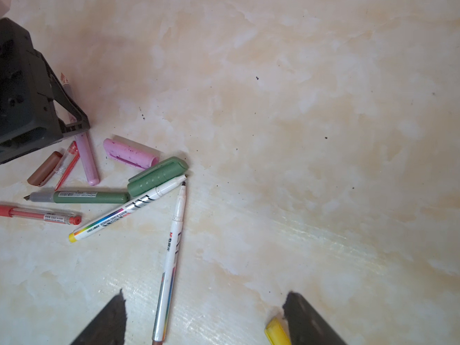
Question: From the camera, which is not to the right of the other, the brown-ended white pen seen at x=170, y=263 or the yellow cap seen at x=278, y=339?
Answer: The brown-ended white pen

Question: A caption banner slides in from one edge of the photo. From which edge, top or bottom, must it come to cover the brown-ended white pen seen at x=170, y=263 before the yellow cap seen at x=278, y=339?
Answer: Top

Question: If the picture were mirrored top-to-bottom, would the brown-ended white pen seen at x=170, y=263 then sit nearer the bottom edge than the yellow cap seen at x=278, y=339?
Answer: Yes

